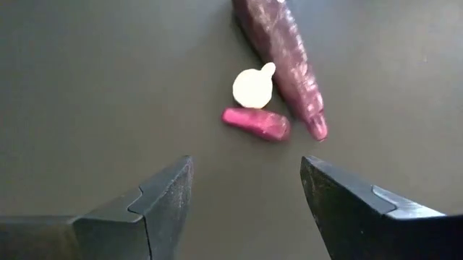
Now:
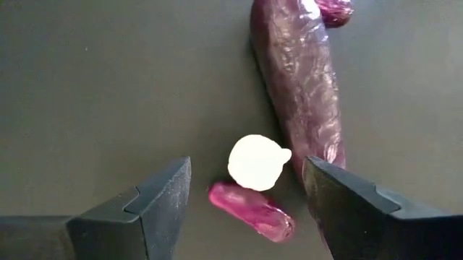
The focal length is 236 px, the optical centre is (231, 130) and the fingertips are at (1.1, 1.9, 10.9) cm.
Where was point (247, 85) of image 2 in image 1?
[237, 47]
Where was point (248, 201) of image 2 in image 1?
[252, 115]
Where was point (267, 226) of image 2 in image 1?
[270, 127]
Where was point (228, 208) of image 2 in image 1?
[238, 122]
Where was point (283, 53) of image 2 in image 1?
[259, 12]
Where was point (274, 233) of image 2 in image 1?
[276, 131]
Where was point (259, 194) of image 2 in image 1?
[260, 110]
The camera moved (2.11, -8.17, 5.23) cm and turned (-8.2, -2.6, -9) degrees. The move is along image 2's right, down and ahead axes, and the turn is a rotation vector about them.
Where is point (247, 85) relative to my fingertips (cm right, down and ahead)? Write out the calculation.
Match in image 1: (237, 47)
Lens distortion: small
With the camera's turn undone = (237, 47) rotated by (8.2, 2.6, 9) degrees = (265, 10)
Disparity in y = 10 - 85 = -75 px
Pixels from centre = 10 - 130 = -120 px
Depth = (focal length * move down - pixels from centre * move ahead) / disparity = (236 * (-8.17) - (-120) * 5.23) / (-75) = (-1928.12 - (-627.6)) / (-75) = -1300.52 / (-75) = 17.3 cm
Right of the camera = (x - centre x) * depth / focal length = (247 - 231) * 17.3 / 236 = 1.2 cm
Down from the camera = (y - centre y) * depth / focal length = (85 - 130) * 17.3 / 236 = -3.3 cm
From the fingertips = (right, down, depth) - fingertips = (1.2, -3.3, 17.3) - (1.1, 1.9, 10.9) = (0.1, -5.2, 6.4) cm
Between the fingers? no
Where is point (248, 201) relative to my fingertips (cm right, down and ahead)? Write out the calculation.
Match in image 1: (252, 115)
Lens distortion: small
With the camera's turn undone = (252, 115) rotated by (8.2, 2.6, 9) degrees = (268, 85)
Disparity in y = 85 - 201 = -116 px
Pixels from centre = 85 - 130 = -45 px
Depth = (focal length * move down - pixels from centre * move ahead) / disparity = (236 * (-8.17) - (-45) * 5.23) / (-116) = (-1928.12 - (-235.35)) / (-116) = -1692.77 / (-116) = 14.6 cm
Right of the camera = (x - centre x) * depth / focal length = (248 - 231) * 14.6 / 236 = 1.1 cm
Down from the camera = (y - centre y) * depth / focal length = (201 - 130) * 14.6 / 236 = 4.4 cm
From the fingertips = (right, down, depth) - fingertips = (1.1, 4.4, 14.6) - (1.1, 1.9, 10.9) = (0.0, 2.5, 3.7) cm
Between the fingers? no
